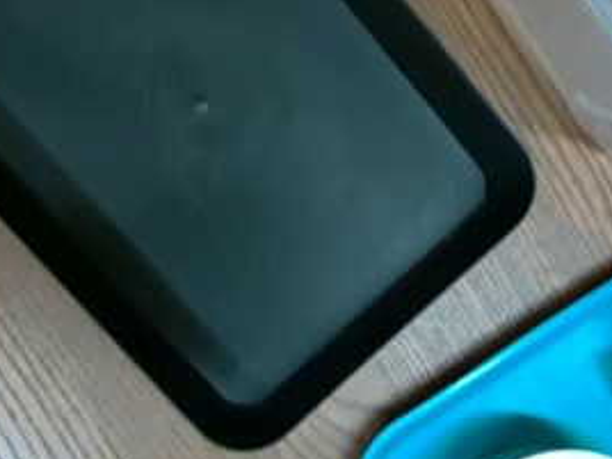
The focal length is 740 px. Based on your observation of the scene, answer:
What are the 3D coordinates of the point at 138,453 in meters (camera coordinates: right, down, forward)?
(-0.077, 0.104, 0.351)

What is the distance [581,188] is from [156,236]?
0.689ft

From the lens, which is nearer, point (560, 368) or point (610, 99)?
point (610, 99)

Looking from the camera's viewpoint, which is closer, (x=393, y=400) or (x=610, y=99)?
(x=610, y=99)

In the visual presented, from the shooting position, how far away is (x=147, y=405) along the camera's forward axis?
0.352 metres

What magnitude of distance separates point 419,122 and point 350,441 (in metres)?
0.159

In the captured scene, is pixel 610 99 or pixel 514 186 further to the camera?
pixel 514 186

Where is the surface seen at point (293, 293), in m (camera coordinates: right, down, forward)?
(-0.005, 0.031, 0.355)

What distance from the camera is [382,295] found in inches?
14.10

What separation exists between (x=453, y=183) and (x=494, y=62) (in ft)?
0.209

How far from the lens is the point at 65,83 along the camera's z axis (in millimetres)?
349

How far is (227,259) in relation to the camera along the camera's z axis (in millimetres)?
353

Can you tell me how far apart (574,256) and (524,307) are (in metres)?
0.037

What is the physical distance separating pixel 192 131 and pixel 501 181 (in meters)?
0.150

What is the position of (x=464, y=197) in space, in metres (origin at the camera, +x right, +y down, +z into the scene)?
(0.079, -0.016, 0.361)

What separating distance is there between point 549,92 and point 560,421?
0.546 ft

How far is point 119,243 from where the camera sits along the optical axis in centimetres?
35.0

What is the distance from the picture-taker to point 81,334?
1.147 feet

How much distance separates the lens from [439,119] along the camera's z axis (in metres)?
0.360

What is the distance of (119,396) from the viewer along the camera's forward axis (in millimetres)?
351

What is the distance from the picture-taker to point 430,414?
0.356 metres
